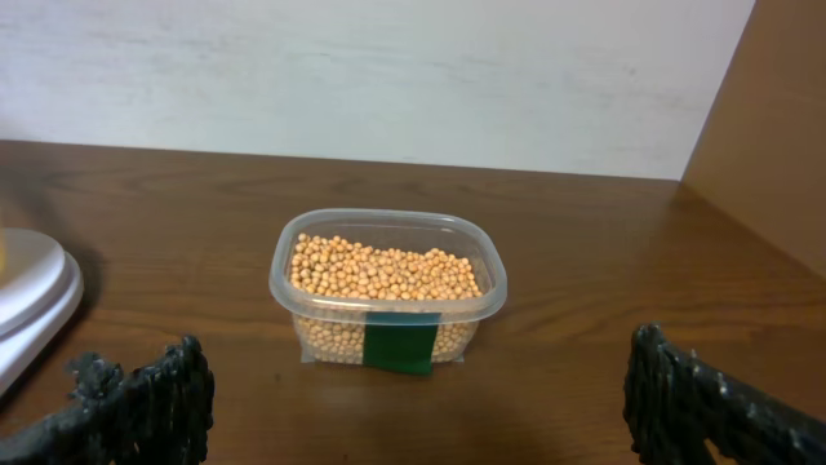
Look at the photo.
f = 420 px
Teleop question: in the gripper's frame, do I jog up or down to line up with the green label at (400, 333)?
down
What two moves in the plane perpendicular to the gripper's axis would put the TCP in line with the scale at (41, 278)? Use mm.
258 mm left; 80 mm down
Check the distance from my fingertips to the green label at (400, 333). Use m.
approx. 0.177 m
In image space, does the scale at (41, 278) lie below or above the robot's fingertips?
above
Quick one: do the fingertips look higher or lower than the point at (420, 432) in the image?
higher
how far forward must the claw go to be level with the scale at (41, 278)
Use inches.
approx. 6.9 in
